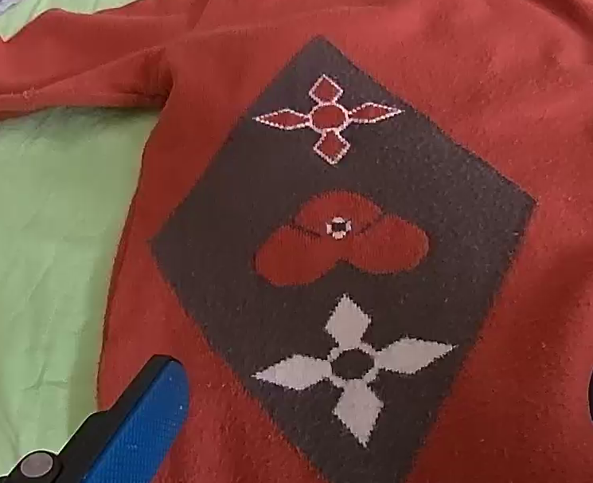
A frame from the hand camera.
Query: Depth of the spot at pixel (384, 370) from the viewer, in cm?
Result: ~17.0 cm
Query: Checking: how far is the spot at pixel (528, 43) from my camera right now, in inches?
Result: ~10.6 in
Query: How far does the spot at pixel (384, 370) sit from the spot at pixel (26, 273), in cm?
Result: ~18.9 cm
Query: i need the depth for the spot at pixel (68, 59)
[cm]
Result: ~34.0 cm
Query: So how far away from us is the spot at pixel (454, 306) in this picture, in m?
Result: ~0.179 m
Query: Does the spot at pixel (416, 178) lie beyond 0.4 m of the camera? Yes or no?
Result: no
